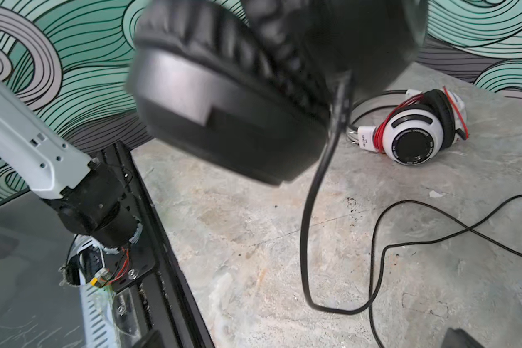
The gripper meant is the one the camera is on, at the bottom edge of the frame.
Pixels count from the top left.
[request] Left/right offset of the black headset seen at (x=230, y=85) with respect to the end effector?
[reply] Approximately 0.9 inches left.
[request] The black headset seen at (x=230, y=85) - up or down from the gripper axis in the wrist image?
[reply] Looks like up.
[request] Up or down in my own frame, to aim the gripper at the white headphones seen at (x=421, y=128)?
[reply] Move down.
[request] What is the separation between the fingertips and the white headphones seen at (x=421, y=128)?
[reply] approx 16.8 inches
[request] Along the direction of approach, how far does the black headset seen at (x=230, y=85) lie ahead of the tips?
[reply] About 1.6 inches, forward only.
